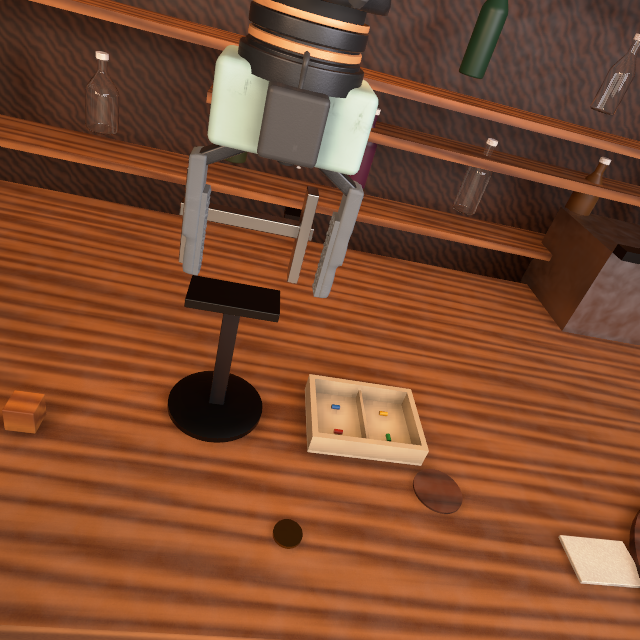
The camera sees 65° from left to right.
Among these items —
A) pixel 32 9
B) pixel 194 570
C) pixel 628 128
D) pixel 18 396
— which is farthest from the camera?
pixel 628 128

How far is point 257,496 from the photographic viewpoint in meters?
0.884

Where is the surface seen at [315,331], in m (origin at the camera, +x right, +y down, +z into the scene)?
(-0.012, 0.030, 1.331)

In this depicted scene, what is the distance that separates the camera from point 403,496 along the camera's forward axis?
3.152 ft

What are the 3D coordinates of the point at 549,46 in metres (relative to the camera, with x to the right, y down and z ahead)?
(0.784, -0.935, 1.719)

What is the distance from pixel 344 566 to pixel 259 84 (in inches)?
30.18

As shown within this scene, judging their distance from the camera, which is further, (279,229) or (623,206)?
(623,206)

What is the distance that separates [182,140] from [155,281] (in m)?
0.744

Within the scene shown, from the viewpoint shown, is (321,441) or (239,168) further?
(239,168)

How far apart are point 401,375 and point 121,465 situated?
27.02 inches

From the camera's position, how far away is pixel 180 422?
958 mm

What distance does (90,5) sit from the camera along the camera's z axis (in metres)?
1.292

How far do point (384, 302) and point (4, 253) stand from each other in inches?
41.00

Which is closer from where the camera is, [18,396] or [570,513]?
[18,396]

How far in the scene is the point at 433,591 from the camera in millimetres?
819

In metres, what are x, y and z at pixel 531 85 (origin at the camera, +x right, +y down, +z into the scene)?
(0.752, -0.834, 1.788)

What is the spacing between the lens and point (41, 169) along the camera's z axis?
6.131 ft

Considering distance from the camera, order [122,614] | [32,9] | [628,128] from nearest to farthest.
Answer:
[122,614]
[32,9]
[628,128]

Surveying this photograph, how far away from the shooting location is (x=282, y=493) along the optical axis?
90.1 centimetres

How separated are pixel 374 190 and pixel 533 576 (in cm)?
146.8

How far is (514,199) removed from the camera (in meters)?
2.036

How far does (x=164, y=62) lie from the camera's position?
168.6 centimetres

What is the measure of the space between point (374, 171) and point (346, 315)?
0.767 meters
